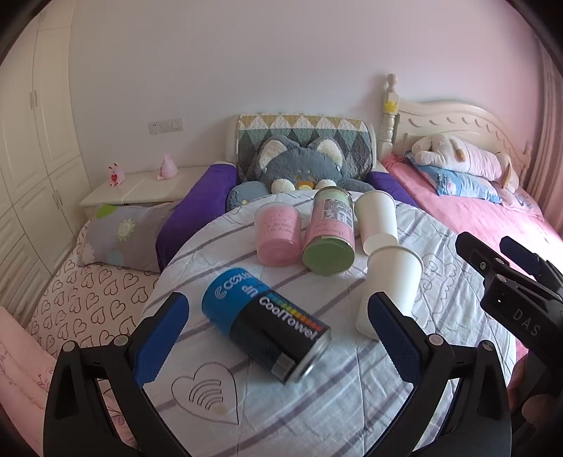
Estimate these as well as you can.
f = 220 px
<question>To pass between the white paper cup located at (393, 267) and the pink cup located at (276, 221) without going around either, which side of the pink cup located at (276, 221) should the fingers skim past, right or left?</question>
<answer>Right</answer>
<question>With x increasing rightward in the image, would sorting the list [the white paper cup located at (393, 267), the pink cup located at (276, 221)] by descending x leave it unchanged?</question>
<answer>Yes</answer>
